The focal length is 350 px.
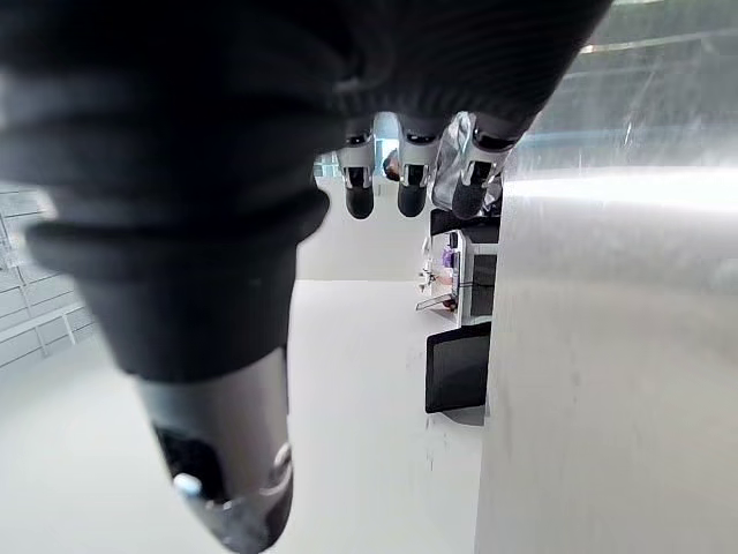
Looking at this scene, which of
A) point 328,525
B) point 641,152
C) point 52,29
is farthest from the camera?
point 328,525

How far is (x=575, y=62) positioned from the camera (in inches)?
10.70

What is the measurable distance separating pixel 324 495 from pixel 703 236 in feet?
2.783

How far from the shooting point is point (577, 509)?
19.0 cm

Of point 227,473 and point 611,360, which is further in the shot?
point 611,360

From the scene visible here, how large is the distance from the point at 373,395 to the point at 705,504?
0.970m

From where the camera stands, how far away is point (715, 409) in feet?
0.339

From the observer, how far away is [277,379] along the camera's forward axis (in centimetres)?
6.7

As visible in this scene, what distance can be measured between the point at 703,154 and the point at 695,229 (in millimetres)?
28

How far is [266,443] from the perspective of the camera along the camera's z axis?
2.68 inches

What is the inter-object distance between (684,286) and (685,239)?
18 mm

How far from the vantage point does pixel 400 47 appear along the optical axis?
0.207ft

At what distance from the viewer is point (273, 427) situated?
69 mm

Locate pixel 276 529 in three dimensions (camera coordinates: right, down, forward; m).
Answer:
(-0.018, 0.052, 0.076)

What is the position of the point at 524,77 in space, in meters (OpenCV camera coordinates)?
(0.034, -0.043, 0.071)

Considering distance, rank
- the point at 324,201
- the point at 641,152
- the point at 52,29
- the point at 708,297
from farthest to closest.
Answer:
the point at 641,152 > the point at 708,297 > the point at 324,201 > the point at 52,29

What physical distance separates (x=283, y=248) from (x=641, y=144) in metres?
0.195

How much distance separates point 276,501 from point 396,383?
3.394ft

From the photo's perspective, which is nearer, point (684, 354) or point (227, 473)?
point (227, 473)

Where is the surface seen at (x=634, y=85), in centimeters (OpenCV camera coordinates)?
(14.2, -10.5, 17.8)

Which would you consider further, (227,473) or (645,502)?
(645,502)

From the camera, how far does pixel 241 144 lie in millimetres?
47

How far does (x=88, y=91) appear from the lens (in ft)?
0.131
